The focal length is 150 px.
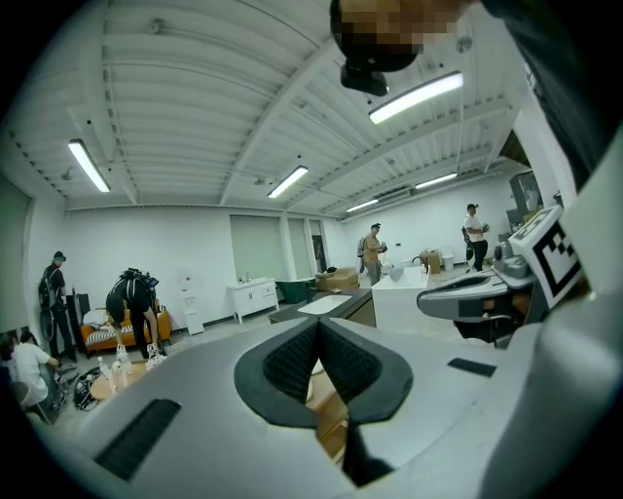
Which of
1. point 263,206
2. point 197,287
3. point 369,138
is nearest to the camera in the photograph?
point 369,138

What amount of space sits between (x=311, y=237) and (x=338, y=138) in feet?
11.272

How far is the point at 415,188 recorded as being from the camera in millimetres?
4194

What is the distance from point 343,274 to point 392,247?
2.551m

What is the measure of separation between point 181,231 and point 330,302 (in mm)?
3316

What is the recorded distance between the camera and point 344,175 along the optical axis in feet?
9.281

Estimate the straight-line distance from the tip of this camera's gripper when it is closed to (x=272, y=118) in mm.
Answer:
1941

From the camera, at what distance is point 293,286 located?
3537mm

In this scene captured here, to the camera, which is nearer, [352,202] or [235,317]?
[235,317]

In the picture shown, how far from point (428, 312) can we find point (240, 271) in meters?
3.802

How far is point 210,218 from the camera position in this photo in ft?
9.669

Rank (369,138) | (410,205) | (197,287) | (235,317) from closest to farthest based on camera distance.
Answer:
1. (369,138)
2. (197,287)
3. (235,317)
4. (410,205)

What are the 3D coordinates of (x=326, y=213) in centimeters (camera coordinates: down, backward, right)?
(-125.9, -527.6, 37.7)

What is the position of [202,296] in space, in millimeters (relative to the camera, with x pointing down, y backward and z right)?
(1017, -2574, -2380)

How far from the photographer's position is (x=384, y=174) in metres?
3.366

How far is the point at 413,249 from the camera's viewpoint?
15.512ft

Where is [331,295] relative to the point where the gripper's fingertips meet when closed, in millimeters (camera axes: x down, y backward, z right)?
(398, -1251, 137)

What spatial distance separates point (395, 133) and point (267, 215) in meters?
3.615

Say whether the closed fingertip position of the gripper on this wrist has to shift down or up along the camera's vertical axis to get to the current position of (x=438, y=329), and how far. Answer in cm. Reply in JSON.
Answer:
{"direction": "down", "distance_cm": 91.7}

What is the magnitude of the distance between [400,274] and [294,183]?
3028 millimetres

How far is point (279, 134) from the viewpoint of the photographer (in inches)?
67.31

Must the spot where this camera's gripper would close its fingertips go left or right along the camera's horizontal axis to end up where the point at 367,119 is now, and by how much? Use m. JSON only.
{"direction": "right", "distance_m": 0.701}

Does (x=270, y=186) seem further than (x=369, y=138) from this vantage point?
Yes

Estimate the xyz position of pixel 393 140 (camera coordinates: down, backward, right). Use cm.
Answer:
(-181.7, -199.3, 130.6)

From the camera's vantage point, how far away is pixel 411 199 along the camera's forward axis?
435.3 cm

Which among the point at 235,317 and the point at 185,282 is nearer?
the point at 185,282

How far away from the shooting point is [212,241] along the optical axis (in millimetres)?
2918
